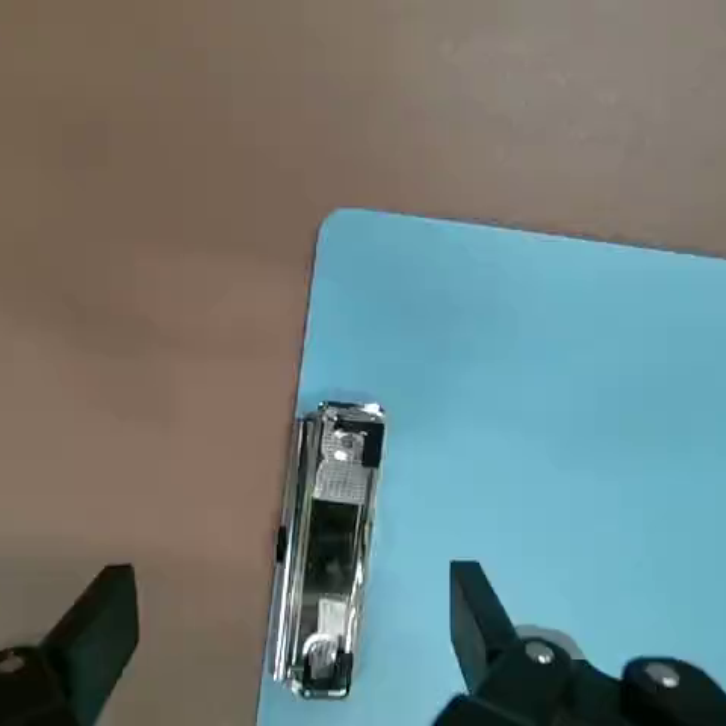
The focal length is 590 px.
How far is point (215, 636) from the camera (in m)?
0.198
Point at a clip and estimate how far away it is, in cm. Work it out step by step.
Position in the image: (333, 549)
Edges: (304, 698), (341, 402)
Size in pixels = sqrt((341 - 304)**2 + (698 - 402)**2) = 298 px
Physical size ~ 10.0 cm
Depth = focal length * physical size / size in pixels = 590 * 10.0 / 298 = 19.8 cm
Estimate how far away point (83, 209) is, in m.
0.188
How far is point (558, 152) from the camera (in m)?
0.183
